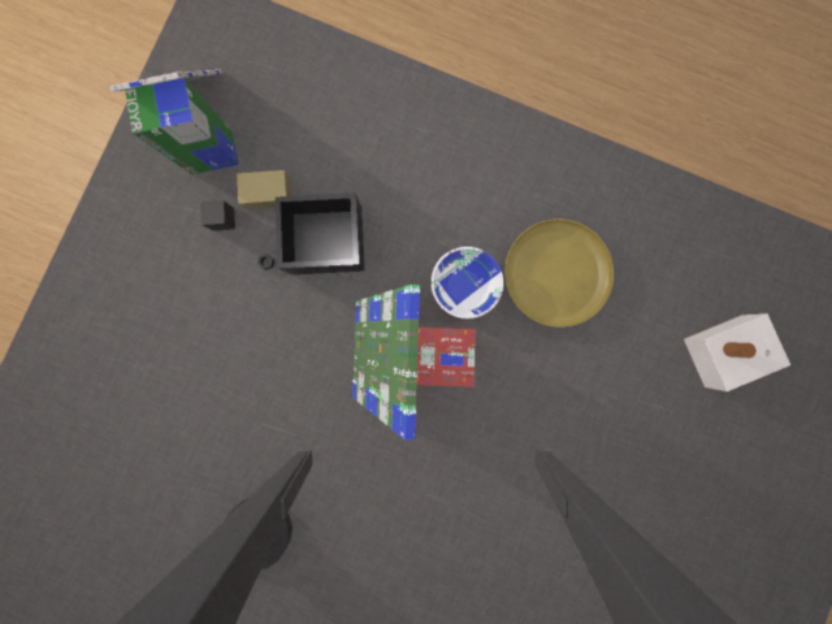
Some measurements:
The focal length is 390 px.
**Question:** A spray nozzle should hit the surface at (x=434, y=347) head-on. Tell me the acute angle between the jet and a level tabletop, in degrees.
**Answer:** 90°.

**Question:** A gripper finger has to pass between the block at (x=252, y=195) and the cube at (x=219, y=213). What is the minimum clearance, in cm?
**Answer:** 1.7 cm.

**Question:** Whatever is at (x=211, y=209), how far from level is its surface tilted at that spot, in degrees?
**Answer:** 0°.

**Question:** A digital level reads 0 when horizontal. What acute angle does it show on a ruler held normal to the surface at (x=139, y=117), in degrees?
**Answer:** 90°.

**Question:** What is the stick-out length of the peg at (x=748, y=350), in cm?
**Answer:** 2.7 cm.

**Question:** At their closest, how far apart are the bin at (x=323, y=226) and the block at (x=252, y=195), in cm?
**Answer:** 0.7 cm.

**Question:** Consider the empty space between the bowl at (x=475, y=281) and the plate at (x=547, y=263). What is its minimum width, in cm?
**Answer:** 1.0 cm.

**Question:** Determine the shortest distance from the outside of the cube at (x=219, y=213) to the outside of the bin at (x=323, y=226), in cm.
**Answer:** 7.7 cm.

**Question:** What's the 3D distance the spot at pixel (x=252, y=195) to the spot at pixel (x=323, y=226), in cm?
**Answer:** 10.1 cm.

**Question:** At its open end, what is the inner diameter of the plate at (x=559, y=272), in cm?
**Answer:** 14.5 cm.

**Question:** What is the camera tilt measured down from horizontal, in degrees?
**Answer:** 87°.

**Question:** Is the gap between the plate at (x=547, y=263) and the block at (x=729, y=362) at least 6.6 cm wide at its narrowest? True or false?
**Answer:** True.

